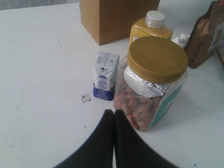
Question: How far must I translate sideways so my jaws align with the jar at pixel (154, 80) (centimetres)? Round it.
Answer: 6 cm right

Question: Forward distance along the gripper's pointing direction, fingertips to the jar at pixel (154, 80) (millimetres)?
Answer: 126 mm

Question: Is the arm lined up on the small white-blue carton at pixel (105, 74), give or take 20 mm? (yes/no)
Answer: no

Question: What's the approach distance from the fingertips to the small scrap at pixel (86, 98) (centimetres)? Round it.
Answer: 24 cm

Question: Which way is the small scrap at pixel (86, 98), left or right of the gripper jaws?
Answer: left

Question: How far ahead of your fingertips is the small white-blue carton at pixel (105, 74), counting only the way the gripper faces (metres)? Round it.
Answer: 0.21 m

